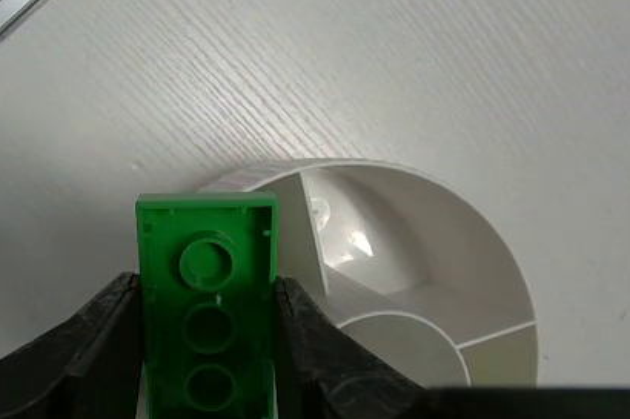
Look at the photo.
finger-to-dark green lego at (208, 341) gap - 0.013 m.
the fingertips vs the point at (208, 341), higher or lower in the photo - Higher.
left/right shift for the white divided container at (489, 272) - Right: 0.099 m.
